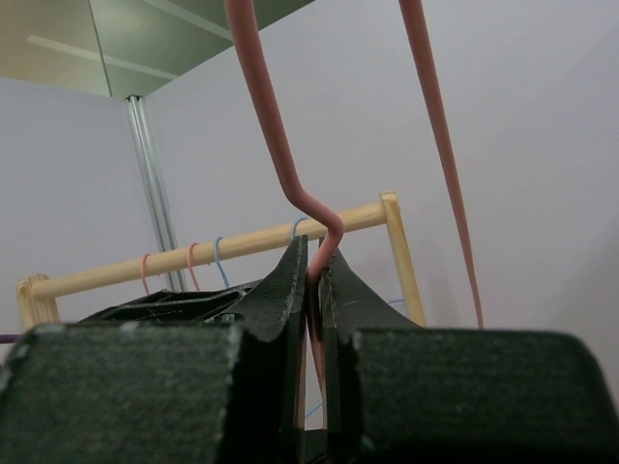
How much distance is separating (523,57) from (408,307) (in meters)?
0.39

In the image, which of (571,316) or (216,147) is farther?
(216,147)

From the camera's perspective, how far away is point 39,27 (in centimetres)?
152.3

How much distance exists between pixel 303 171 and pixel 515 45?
0.38 metres

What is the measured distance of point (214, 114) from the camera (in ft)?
2.62

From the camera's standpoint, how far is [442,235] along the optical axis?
59.1cm

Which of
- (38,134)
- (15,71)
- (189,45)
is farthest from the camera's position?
(189,45)

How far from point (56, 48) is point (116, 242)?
1.27 meters

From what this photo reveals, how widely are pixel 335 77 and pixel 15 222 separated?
24.17 inches

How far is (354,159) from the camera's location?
654mm

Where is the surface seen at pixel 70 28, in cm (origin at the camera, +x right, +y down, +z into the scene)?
(-105.2, -74.3, 158.4)

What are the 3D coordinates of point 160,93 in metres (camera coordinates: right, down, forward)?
(-0.369, -0.264, 0.872)

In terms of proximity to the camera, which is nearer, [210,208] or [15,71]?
[210,208]

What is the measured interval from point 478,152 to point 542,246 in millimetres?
166

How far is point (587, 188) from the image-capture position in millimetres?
502

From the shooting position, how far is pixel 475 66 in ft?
1.83

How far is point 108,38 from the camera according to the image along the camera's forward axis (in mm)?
1652

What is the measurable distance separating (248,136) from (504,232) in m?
0.50

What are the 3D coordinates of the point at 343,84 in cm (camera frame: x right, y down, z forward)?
(4.5, -21.5, 65.8)

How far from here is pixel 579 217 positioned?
1.663ft

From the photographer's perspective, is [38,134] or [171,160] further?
[171,160]

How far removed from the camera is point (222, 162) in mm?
791

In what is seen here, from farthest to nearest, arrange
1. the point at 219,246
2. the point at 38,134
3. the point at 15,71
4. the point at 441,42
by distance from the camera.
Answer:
the point at 15,71
the point at 38,134
the point at 441,42
the point at 219,246
